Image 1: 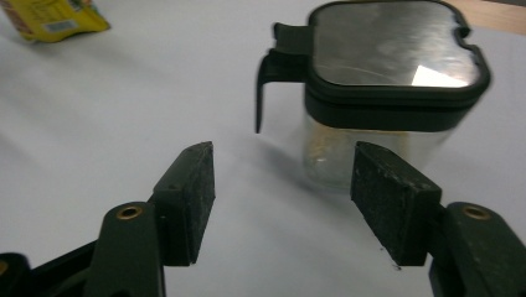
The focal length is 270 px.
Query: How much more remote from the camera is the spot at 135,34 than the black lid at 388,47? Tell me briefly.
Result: About 7.3 inches further away.
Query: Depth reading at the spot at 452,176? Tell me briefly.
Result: It's roughly 6.8 inches from the lens.
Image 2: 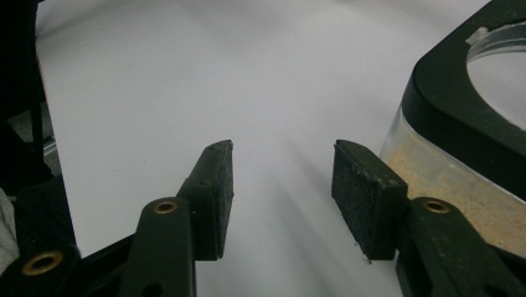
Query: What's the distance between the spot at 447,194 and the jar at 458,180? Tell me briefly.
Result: Somewhere around 0.4 inches.
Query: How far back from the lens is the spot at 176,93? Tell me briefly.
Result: Around 8.8 inches.
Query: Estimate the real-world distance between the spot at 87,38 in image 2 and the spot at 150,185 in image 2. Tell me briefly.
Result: 8.7 inches or so.
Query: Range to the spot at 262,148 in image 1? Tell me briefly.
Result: I'd estimate 7.9 inches.
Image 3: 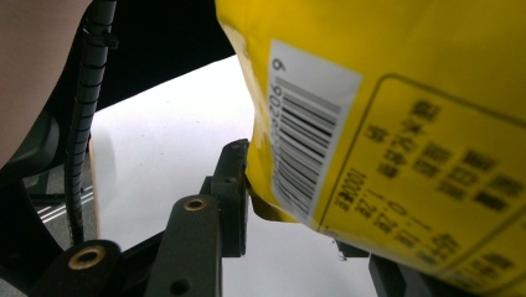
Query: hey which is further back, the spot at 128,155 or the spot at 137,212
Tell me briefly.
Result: The spot at 128,155.
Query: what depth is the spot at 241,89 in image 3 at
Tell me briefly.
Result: The spot at 241,89 in image 3 sits about 12.9 inches away.
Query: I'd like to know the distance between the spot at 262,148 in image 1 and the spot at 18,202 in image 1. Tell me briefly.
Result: roughly 7.3 inches
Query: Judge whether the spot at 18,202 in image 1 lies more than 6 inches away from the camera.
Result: Yes.
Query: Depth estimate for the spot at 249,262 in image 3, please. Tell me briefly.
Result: 7.5 inches from the camera.
